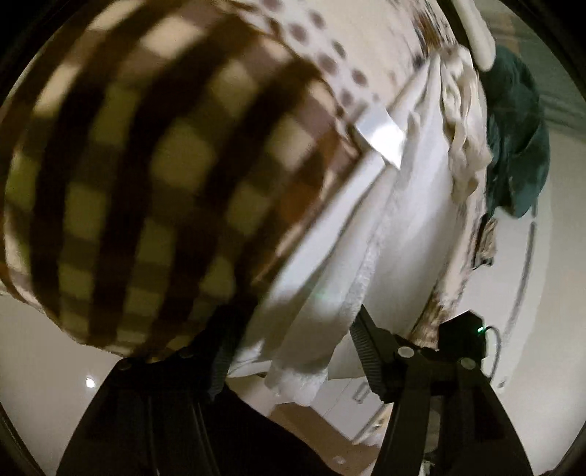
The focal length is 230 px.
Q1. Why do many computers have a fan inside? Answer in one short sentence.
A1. The fan moves air to keep the parts from overheating.

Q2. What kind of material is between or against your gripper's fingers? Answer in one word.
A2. Fabric

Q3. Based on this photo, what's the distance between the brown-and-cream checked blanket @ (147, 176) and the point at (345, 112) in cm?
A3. 8.7

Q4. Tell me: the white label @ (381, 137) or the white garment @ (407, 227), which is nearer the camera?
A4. white label

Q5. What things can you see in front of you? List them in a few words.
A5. Checked blanket, pale garment with a tag, patterned bedding, dark green fabric, floor

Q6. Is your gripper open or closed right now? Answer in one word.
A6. Open

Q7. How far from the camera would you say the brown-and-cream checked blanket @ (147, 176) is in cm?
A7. 5.6

